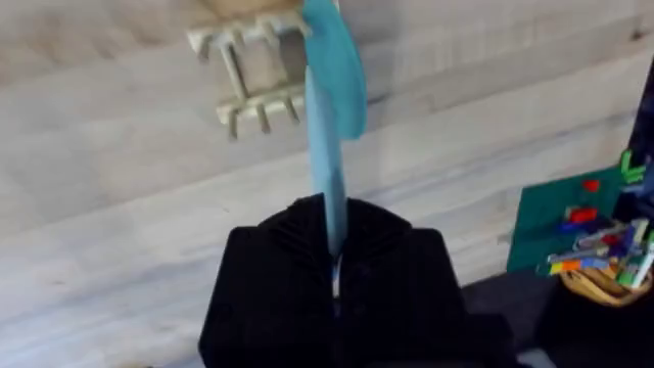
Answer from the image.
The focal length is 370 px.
The z-distance from the camera to the surface at (354, 59) is 9.2 inches.
Measured from the camera, the surface at (580, 194) is 20.2 inches away.
The depth of the surface at (92, 48) is 11.7 inches.
When the surface at (177, 346) and the surface at (505, 125) are compared by camera distance, the farther is the surface at (177, 346).
